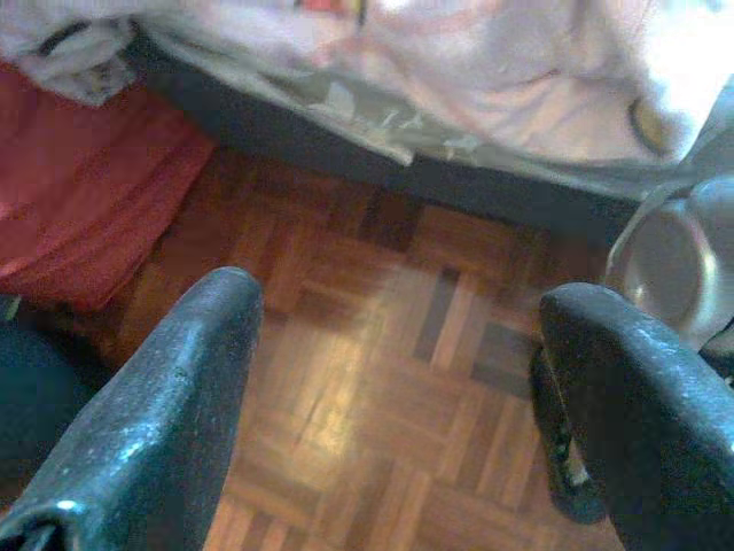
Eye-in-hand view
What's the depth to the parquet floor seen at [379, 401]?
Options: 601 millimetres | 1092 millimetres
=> 601 millimetres
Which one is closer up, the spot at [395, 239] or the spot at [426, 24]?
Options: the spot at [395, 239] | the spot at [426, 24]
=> the spot at [426, 24]
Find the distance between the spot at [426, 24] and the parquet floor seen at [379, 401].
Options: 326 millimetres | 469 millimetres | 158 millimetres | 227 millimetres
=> 469 millimetres
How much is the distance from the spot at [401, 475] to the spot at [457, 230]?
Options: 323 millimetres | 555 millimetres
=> 323 millimetres
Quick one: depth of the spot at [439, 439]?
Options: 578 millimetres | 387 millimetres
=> 578 millimetres
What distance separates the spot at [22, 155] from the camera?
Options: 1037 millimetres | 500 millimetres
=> 500 millimetres
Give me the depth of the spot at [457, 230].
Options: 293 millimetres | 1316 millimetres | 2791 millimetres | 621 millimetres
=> 621 millimetres
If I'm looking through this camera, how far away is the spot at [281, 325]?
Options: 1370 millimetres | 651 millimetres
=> 651 millimetres
